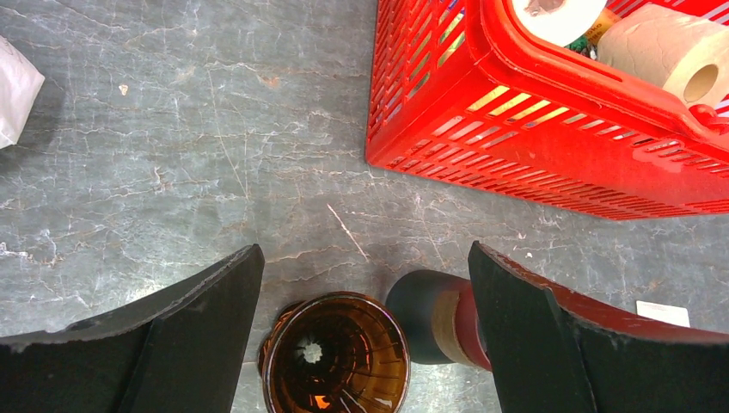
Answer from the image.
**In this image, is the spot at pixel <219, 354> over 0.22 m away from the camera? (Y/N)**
N

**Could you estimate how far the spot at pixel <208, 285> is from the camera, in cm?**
10.1 cm

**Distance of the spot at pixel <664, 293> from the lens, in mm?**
530 mm

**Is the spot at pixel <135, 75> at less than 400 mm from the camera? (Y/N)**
Y

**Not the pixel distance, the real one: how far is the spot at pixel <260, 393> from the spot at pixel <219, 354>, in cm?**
23.2 cm

